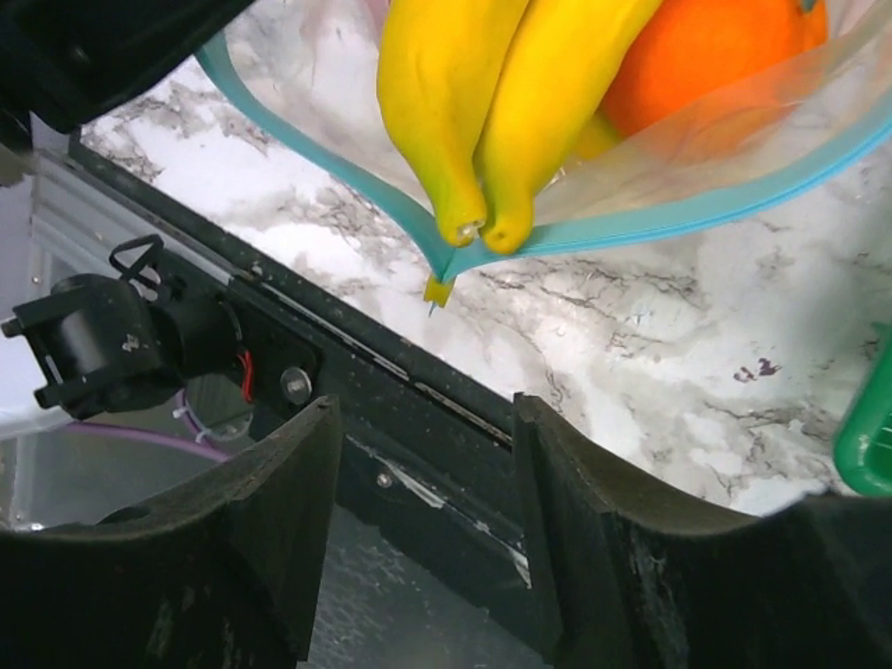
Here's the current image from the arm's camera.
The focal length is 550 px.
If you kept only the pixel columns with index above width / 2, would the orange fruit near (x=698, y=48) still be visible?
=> yes
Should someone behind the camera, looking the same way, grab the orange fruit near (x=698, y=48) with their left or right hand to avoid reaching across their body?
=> right
